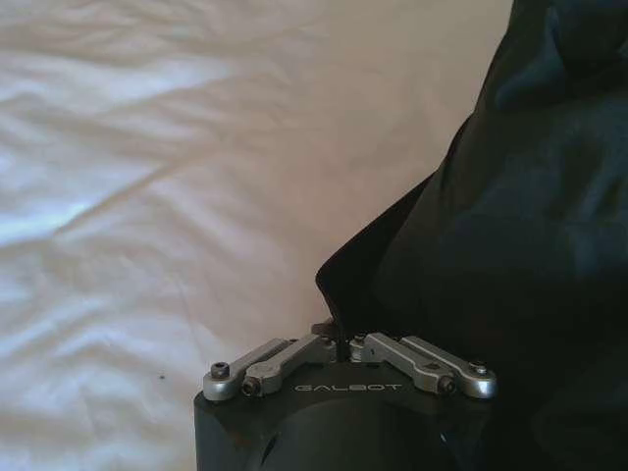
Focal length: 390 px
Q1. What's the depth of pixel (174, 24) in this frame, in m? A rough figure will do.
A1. I'd estimate 0.41 m.

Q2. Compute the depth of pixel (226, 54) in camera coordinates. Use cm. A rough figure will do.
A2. 38 cm or so.

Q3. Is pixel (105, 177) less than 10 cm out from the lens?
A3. No.

